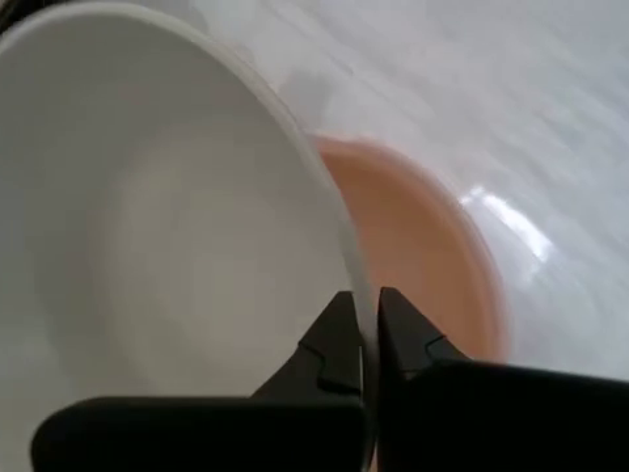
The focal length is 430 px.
Input: Which is nearest the camera out of the spot at pixel (248, 122) and the spot at pixel (613, 58)?
(1) the spot at pixel (248, 122) (2) the spot at pixel (613, 58)
Output: (1) the spot at pixel (248, 122)
Input: What's the depth to the spot at pixel (560, 256)?
(1) 11.1 centimeters (2) 22.0 centimeters
Output: (2) 22.0 centimeters
Input: Of the spot at pixel (112, 102) and the spot at pixel (127, 266), which has the smaller depth?
(1) the spot at pixel (127, 266) (2) the spot at pixel (112, 102)
Output: (2) the spot at pixel (112, 102)
Input: Need depth of the spot at pixel (266, 340) from the camera.
(1) 14.8 centimeters (2) 6.8 centimeters
Output: (1) 14.8 centimeters
Input: What's the camera's distance to the spot at pixel (210, 75)?
(1) 12.8 centimeters (2) 21.0 centimeters
Output: (1) 12.8 centimeters
Input: Distance, the spot at pixel (210, 75) to the spot at pixel (613, 58)?
(1) 22.3 centimeters (2) 15.3 centimeters (3) 10.5 centimeters
Output: (1) 22.3 centimeters
Input: How distant is the spot at pixel (248, 122) from the spot at pixel (127, 266)?
(1) 8.1 centimeters (2) 16.2 centimeters
Output: (1) 8.1 centimeters
Input: Between the spot at pixel (266, 340) and the spot at pixel (560, 256), how far is it?
(1) 16.2 centimeters (2) 10.2 centimeters
Output: (1) 16.2 centimeters
